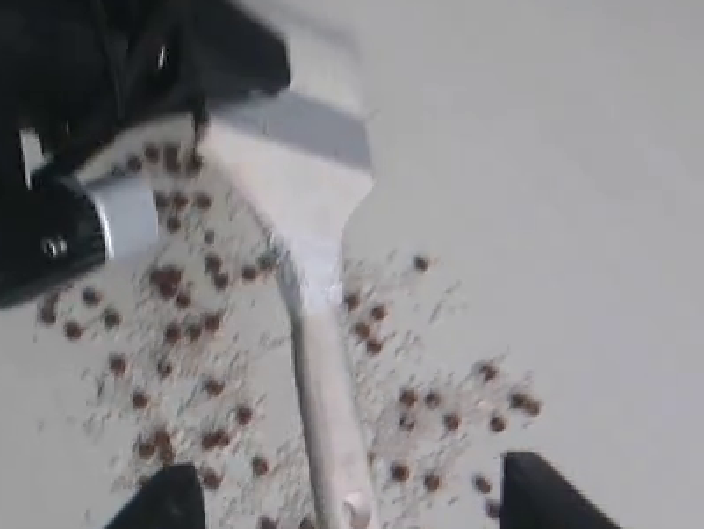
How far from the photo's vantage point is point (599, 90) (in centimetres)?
49.7

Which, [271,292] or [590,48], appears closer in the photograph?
[271,292]

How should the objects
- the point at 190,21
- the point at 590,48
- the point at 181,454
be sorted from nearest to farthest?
the point at 190,21 < the point at 181,454 < the point at 590,48

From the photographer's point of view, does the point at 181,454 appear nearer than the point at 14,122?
No

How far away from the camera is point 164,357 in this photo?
0.438 metres

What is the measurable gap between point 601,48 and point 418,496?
27.3cm

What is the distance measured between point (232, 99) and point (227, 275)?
0.530 feet

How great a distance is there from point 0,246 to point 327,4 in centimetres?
29.0

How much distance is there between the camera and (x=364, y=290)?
0.455m

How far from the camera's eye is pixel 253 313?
44.8cm

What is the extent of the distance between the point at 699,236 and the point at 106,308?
31.9 cm

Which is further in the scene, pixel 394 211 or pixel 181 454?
pixel 394 211

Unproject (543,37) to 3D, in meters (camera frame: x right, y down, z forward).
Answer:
(0.109, -0.130, 0.503)

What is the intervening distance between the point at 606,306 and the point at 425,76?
161mm

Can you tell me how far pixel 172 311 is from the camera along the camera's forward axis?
1.461 feet

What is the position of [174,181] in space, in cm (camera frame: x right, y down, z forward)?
(-9.5, -4.4, 46.5)

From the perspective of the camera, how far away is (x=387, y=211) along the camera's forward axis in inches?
18.47

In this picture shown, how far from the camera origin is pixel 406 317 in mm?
453

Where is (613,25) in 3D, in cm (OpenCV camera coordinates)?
(15.0, -13.7, 50.7)

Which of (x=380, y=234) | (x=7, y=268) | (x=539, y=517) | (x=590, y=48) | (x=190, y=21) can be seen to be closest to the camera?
(x=539, y=517)

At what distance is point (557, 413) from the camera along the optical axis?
44.4 centimetres

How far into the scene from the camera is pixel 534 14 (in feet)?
1.661

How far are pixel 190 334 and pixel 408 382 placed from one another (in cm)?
11.4
